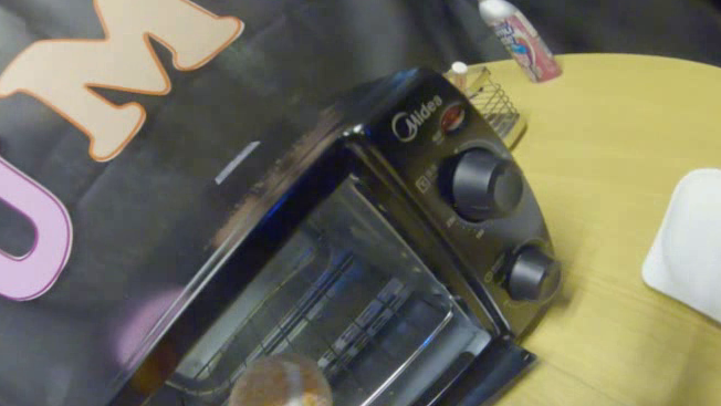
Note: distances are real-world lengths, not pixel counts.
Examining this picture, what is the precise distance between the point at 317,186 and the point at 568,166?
11.68 inches

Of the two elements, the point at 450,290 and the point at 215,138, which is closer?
the point at 450,290

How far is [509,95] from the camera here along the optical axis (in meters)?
0.517

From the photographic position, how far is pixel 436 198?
0.139 m

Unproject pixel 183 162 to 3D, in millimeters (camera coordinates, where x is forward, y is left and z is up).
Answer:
(539, 280, 89)

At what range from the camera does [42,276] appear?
1.450ft

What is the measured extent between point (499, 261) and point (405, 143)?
0.265 feet

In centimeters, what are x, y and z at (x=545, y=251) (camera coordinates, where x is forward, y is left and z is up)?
(17.3, -9.8, -2.3)

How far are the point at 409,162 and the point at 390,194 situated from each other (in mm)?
15

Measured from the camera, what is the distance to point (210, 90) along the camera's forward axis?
0.540m

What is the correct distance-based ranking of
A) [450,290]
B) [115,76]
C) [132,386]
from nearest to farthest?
[132,386] → [450,290] → [115,76]

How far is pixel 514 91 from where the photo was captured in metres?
0.521

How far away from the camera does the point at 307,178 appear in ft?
0.390

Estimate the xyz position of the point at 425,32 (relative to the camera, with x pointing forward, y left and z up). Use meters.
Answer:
(0.717, -0.154, 0.444)

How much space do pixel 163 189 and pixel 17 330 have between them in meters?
0.444

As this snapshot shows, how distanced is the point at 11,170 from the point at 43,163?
0.069 m

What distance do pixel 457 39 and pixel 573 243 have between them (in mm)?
711

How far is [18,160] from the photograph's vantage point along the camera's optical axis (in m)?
0.400

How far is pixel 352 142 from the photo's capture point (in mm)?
122

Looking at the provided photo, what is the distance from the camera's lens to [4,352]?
0.394 metres

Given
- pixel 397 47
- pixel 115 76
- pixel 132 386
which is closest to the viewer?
pixel 132 386

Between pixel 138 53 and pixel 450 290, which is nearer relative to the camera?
pixel 450 290

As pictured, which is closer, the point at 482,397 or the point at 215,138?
the point at 482,397
